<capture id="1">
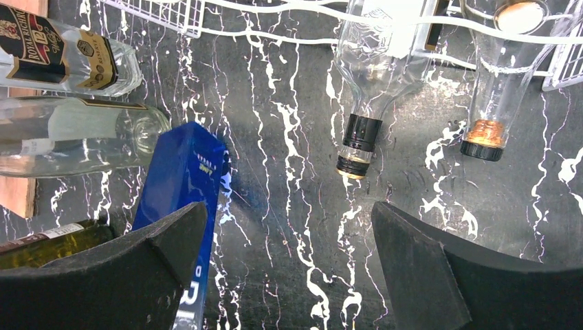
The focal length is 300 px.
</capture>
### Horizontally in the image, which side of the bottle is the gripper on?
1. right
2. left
1

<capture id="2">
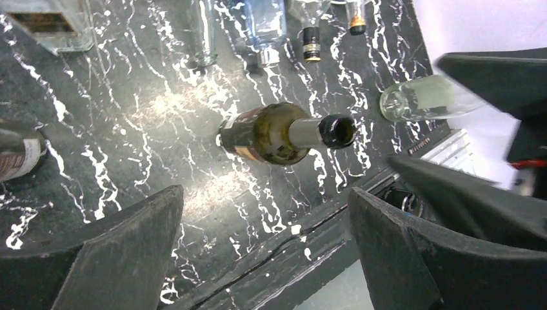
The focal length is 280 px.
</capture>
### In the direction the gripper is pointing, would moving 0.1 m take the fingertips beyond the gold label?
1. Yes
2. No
2

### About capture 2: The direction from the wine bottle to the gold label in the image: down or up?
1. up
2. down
1

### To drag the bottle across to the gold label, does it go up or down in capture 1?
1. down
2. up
2

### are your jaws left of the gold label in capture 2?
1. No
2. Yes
1

